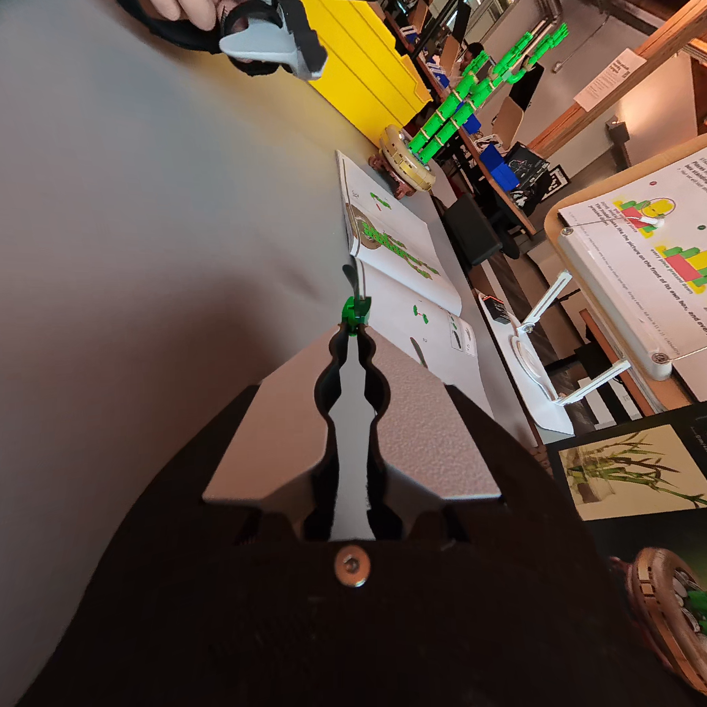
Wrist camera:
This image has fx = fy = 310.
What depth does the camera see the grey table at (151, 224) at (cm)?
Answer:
16.1
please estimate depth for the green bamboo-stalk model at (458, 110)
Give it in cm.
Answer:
39.5
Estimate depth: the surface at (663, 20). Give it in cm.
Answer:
395.5
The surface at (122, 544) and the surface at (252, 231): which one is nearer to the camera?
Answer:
surface at (122, 544)
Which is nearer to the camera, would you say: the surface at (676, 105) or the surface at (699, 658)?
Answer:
surface at (699, 658)
